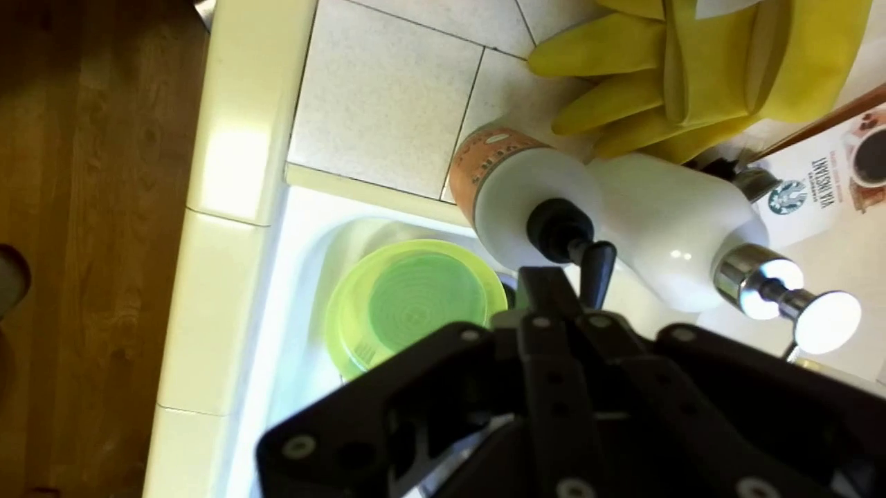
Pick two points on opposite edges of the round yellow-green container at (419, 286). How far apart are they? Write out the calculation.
Actual size ≈ 17.2 cm
Edge pixels: (325, 330), (487, 265)
Size in pixels = √((487 - 325)² + (330 - 265)²) = 175 px
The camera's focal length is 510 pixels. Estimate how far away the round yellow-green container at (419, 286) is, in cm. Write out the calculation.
Depth = focal length · actual size / size in pixels = 510 · 17.2 / 175 = 50.1 cm
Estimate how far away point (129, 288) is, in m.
1.24
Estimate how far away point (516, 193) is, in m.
0.25
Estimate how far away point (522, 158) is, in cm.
25.1
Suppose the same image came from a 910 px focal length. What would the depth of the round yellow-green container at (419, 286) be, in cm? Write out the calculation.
Depth = focal length · actual size / size in pixels = 910 · 17.2 / 175 = 89.4 cm
